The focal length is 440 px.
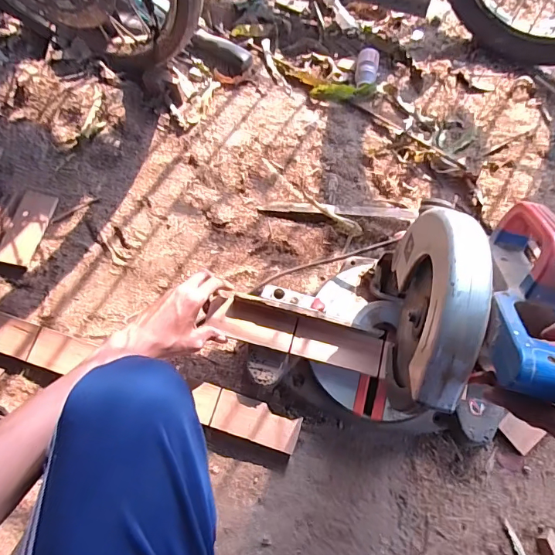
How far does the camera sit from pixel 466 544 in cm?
58.8

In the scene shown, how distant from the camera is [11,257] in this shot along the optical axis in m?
0.683

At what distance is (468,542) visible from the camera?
0.590 m

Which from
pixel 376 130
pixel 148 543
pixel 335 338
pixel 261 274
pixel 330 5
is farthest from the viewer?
pixel 330 5

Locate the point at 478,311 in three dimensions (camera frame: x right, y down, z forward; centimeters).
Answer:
(16.5, 2.8, 35.4)

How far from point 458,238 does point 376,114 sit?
468mm

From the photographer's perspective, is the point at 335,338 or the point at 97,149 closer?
the point at 335,338

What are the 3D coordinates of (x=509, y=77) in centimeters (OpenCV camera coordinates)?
(43.5, -37.6, 80.6)

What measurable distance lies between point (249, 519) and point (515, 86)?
863 mm

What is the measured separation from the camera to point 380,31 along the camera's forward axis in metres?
0.866

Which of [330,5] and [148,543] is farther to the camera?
[330,5]

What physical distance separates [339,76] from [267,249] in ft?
1.180

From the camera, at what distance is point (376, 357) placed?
23.89 inches

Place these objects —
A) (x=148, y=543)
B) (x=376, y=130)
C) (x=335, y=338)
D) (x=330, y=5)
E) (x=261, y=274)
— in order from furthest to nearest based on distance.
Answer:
1. (x=330, y=5)
2. (x=376, y=130)
3. (x=261, y=274)
4. (x=335, y=338)
5. (x=148, y=543)

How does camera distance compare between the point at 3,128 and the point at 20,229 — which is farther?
the point at 3,128

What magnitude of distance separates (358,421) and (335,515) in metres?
0.129

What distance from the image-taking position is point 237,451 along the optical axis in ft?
2.040

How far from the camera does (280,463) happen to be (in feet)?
2.025

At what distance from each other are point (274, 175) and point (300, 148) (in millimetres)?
66

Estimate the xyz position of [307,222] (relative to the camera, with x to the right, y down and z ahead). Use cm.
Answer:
(5.0, -9.2, 72.1)

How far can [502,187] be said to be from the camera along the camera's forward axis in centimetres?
74.4

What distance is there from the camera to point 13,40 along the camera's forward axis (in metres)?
0.826

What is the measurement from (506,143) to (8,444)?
838 mm
